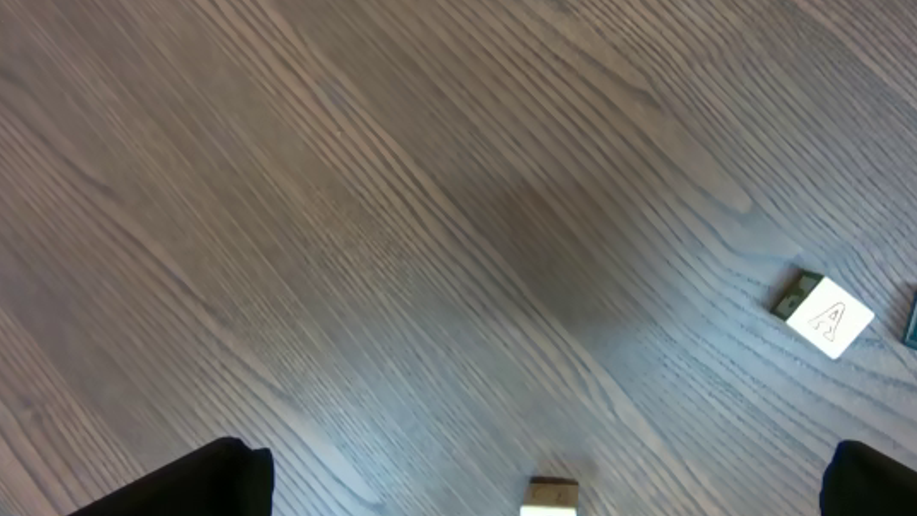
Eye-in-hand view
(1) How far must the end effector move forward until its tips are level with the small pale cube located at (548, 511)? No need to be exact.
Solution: approx. 0.14 m
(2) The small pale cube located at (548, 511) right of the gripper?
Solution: yes
